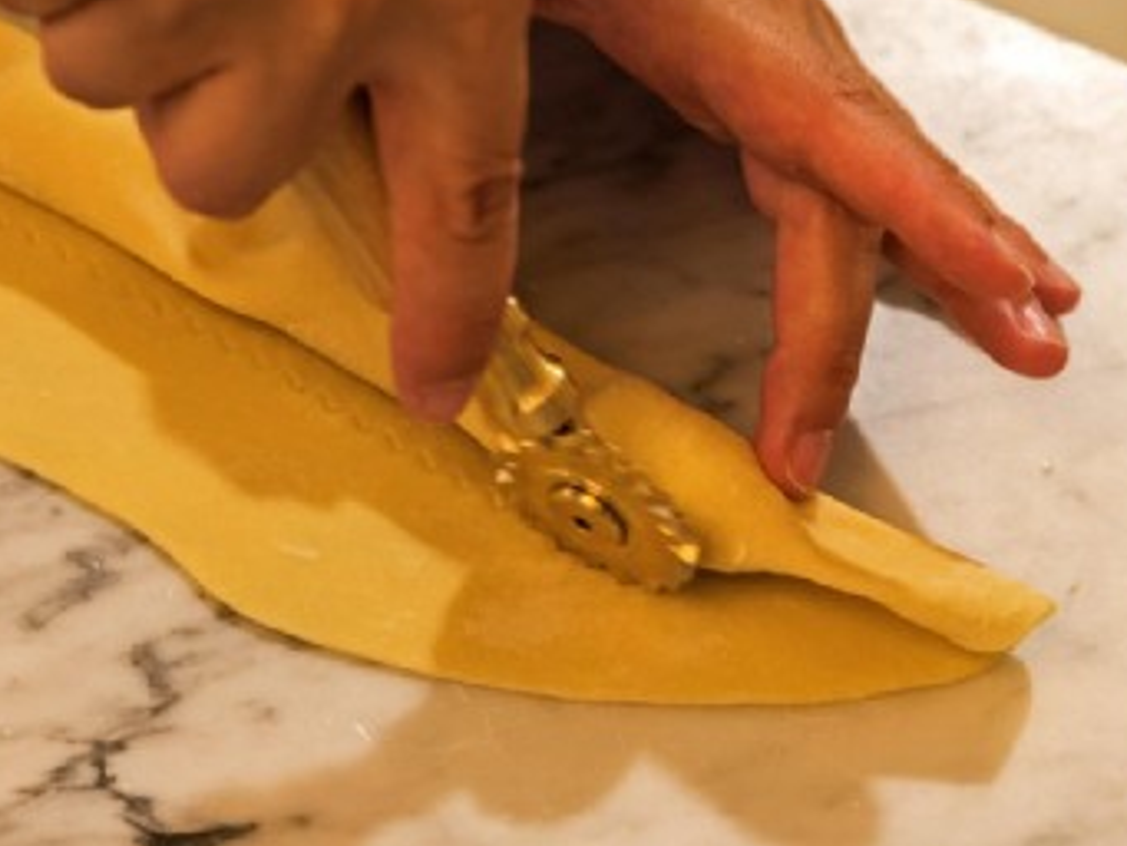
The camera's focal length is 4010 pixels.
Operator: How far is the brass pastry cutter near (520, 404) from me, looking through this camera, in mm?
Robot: 683 mm
